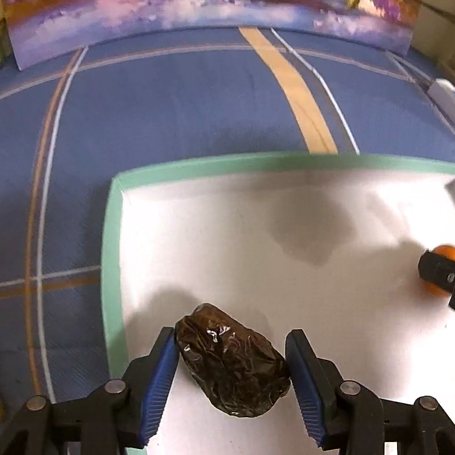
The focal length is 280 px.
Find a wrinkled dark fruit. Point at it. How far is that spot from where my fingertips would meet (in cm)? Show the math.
Where the fingertips would meet: at (227, 332), depth ≈ 13.1 cm
Wrinkled dark fruit: at (236, 365), depth ≈ 9.7 cm
Forward = object depth − fingertip depth = 9.7 − 13.1 = -3.4 cm
Right of the fingertips ≈ 0.3 cm
Down from the fingertips ≈ 0.4 cm
Total distance = √(forward² + right² + down²) = √((-3.4)² + 0.3² + 0.4²) = 3.4 cm
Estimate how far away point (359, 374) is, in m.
0.133
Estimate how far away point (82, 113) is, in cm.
17.9
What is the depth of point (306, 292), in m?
0.147
